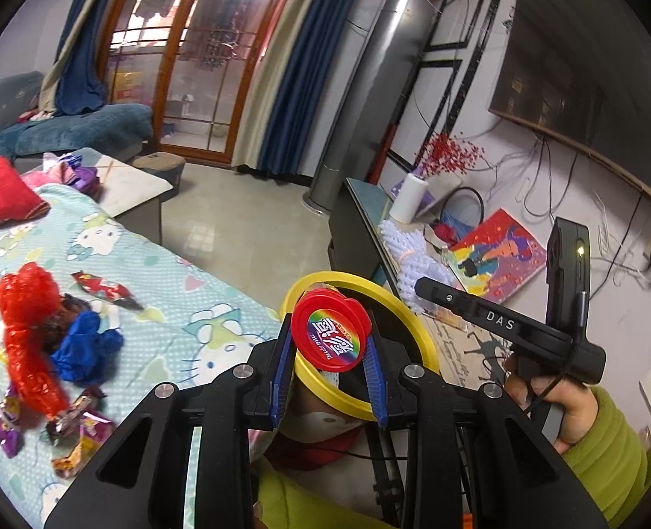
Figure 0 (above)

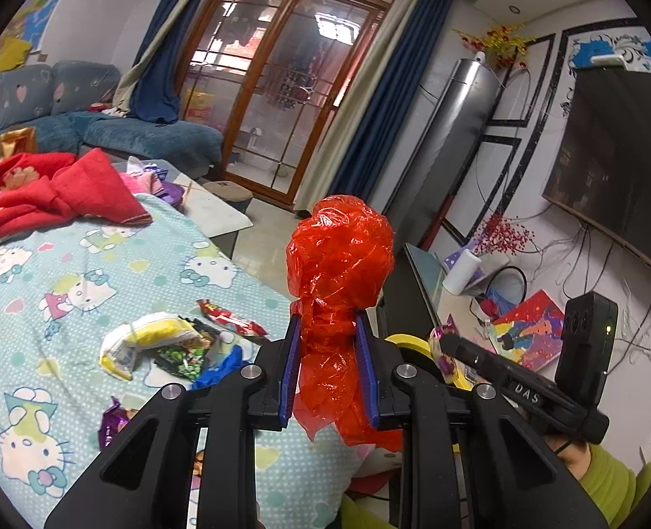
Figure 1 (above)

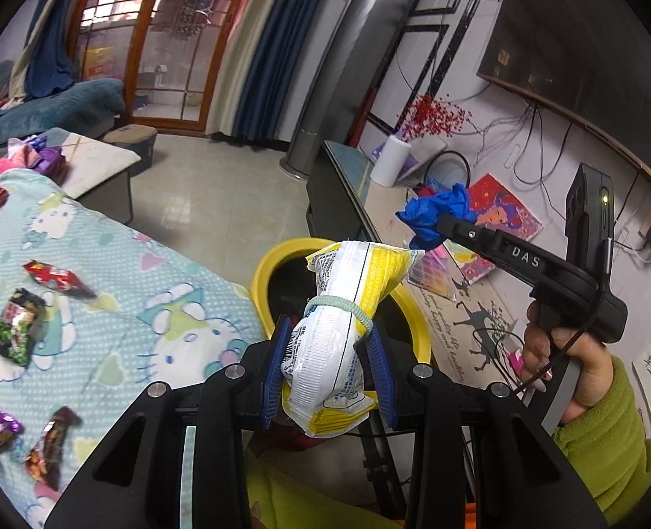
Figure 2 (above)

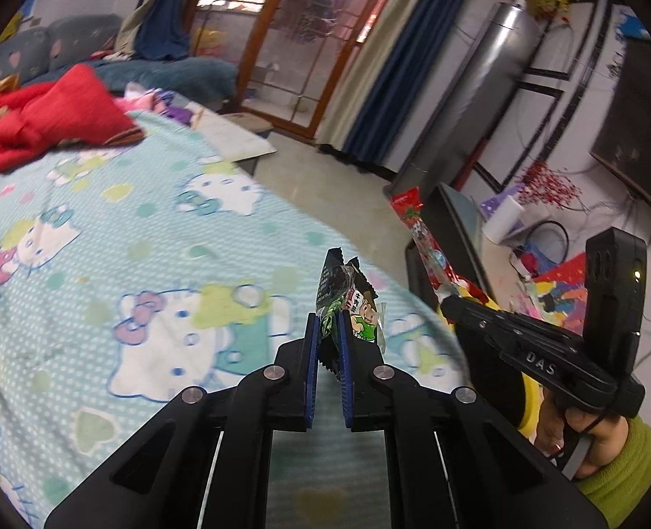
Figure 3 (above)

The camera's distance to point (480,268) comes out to 0.71 m.
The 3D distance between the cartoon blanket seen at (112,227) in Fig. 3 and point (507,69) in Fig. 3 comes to 2.00 m.
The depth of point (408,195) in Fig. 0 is 0.98 m.
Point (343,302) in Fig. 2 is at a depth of 0.11 m.
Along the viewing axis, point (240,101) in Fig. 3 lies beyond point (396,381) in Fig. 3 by 1.85 m.
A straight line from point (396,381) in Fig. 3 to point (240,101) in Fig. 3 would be 2.50 m long.
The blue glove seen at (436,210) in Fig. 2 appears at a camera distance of 0.21 m.
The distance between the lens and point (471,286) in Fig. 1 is 1.12 m.
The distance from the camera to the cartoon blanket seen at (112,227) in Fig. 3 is 0.17 m.
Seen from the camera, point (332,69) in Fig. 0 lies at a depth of 1.60 m.
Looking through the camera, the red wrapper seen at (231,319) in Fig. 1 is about 0.31 m away.
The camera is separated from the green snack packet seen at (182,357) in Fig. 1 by 0.24 m.
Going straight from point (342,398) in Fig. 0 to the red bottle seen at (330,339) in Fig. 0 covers 0.21 m.
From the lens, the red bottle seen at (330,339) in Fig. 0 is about 0.10 m away.
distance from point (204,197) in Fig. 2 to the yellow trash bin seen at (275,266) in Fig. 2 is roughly 1.14 m
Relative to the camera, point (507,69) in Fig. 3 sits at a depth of 1.02 m.
